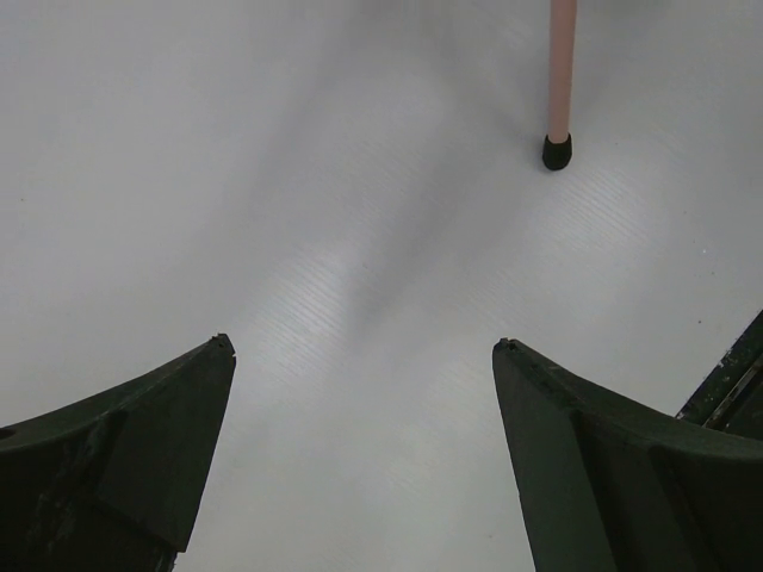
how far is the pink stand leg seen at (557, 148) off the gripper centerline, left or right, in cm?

right by 12.7 centimeters

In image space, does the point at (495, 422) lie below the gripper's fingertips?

yes

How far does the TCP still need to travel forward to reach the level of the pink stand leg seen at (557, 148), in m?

0.204 meters

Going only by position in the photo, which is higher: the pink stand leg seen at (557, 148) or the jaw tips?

the pink stand leg seen at (557, 148)

